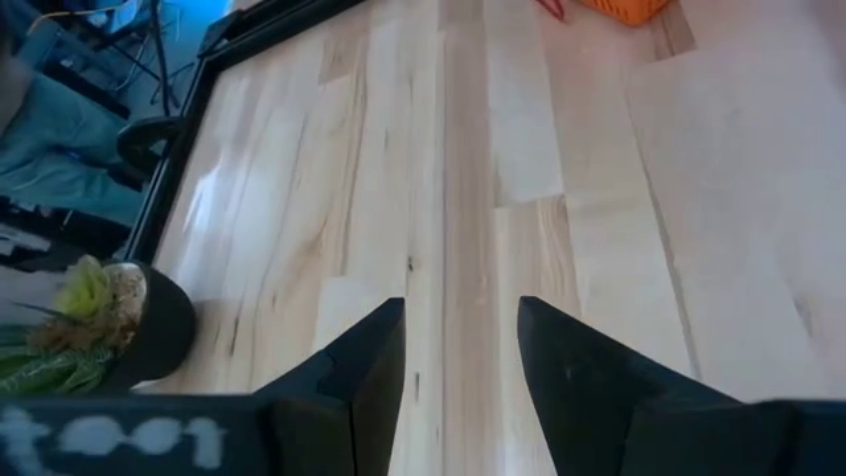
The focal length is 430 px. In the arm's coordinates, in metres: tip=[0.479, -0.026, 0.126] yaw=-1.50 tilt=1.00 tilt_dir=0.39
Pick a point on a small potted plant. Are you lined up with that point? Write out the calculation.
Small potted plant: at (91, 324)
Spot straight below the gripper: (562, 411)
Offset right in the image ≈ -0.282 m
Offset up in the image ≈ 0.064 m
Image right, in the arm's axes = (cos(yaw), sin(yaw)) = (cos(-1.50), sin(-1.50)) = (0.071, -0.997)
Image up, in the arm's axes = (-sin(yaw), cos(yaw)) = (0.997, 0.071)
Move = offset right · image right + offset up · image up = -0.282 · (0.071, -0.997) + 0.064 · (0.997, 0.071) = (0.044, 0.286) m
Target = tip + move = (0.479, -0.026) + (0.044, 0.286) = (0.523, 0.260) m
Length of the move = √(0.044² + 0.286²) = 0.289 m
Lined up (within 0.02 m)? 0.289 ≥ 0.02, so no
